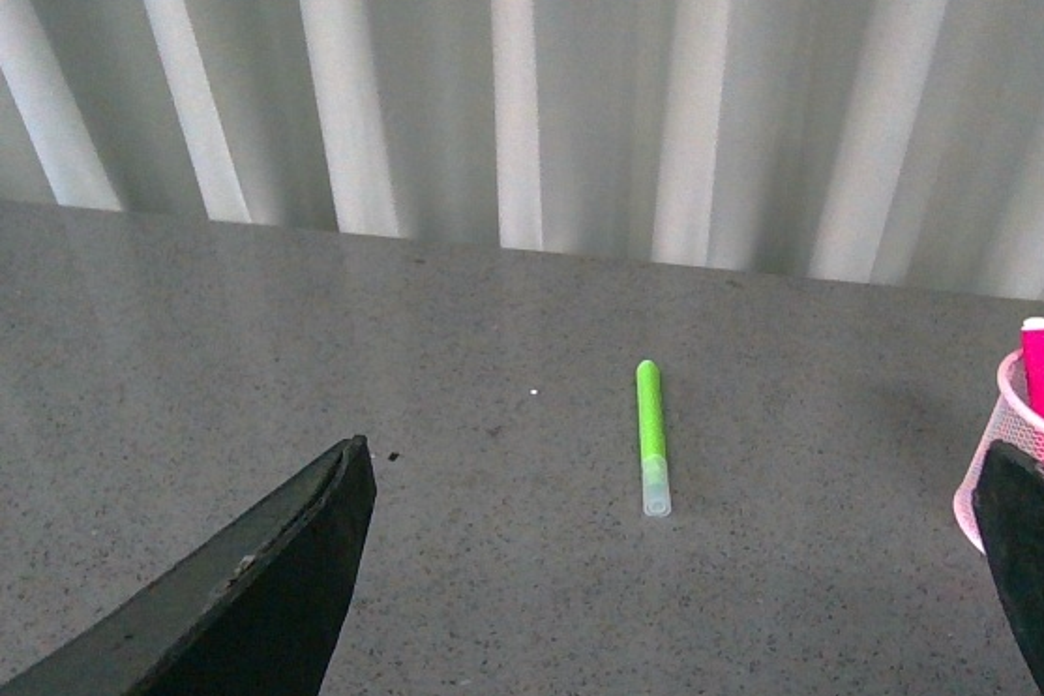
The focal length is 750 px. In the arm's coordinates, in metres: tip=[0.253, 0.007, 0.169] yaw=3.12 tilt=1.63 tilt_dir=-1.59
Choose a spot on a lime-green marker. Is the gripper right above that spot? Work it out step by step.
Lime-green marker: pixel (656, 488)
Going straight down, the gripper lands: below the picture
Offset right in the picture ≈ 0.030 m
Offset up in the picture ≈ 0.263 m
Picture right, in the arm's axes = (cos(yaw), sin(yaw)) = (cos(3.12), sin(3.12)) = (-1.000, 0.022)
Picture up, in the arm's axes = (-sin(yaw), cos(yaw)) = (-0.022, -1.000)
Move = offset right · picture right + offset up · picture up = 0.030 · (-1.000, 0.022) + 0.263 · (-0.022, -1.000) = (-0.036, -0.262) m
New position = tip + move = (0.253, 0.007) + (-0.036, -0.262) = (0.217, -0.255) m
Distance to move = √((-0.036)² + (-0.262)²) = 0.264 m
Lined up (within 0.02 m)? 0.264 ≥ 0.02, so no
